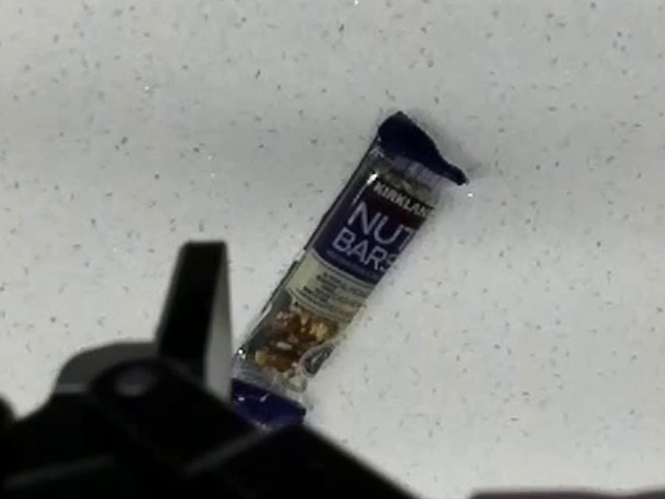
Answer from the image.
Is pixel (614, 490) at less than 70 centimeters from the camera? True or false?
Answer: true
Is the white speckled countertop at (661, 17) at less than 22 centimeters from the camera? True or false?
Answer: false
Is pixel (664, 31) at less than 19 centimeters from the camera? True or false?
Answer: false
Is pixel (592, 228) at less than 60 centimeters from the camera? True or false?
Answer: true
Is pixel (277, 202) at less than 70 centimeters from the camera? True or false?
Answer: true
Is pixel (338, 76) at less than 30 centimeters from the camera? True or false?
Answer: false
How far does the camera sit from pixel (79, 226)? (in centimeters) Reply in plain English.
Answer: Seen from the camera, pixel (79, 226) lies at a depth of 44.7 centimeters.
